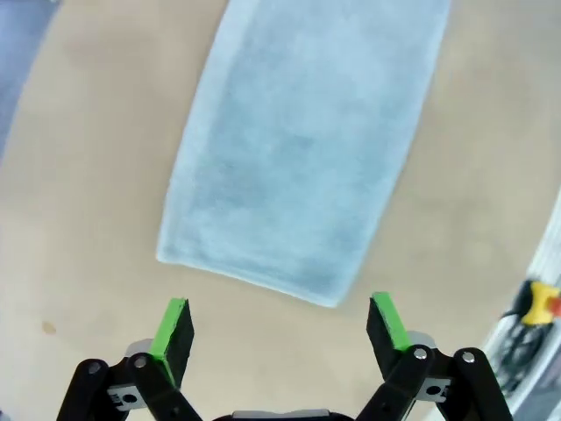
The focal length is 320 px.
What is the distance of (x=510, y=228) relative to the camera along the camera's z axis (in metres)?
0.299

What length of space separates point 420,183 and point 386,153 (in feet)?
0.151

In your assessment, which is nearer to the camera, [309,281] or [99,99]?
[99,99]

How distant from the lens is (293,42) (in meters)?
0.233

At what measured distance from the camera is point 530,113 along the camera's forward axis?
0.883 feet

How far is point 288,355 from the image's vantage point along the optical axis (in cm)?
30.2

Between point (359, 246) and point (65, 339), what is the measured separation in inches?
12.77

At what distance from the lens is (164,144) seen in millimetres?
243

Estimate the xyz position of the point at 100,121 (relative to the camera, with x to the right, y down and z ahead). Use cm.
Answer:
(-15.1, -8.0, 23.2)

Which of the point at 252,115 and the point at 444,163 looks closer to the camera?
the point at 252,115

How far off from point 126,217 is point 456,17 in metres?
0.366

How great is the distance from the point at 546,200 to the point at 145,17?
47.7 cm

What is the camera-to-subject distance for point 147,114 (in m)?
0.235

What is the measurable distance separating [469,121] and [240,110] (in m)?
0.218

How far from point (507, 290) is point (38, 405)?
2.126 ft

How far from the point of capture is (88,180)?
24.2 centimetres

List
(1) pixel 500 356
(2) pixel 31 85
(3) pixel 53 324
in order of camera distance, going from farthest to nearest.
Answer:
(1) pixel 500 356
(3) pixel 53 324
(2) pixel 31 85

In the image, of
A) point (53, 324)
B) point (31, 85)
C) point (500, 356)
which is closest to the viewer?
point (31, 85)

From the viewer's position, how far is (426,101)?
0.837 feet

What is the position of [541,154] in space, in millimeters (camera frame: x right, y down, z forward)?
(312, -74, 283)

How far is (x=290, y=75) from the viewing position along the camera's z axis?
0.785 feet

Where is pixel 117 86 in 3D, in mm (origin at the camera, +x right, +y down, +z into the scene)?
(-134, -108, 226)

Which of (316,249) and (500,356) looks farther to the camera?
(500,356)
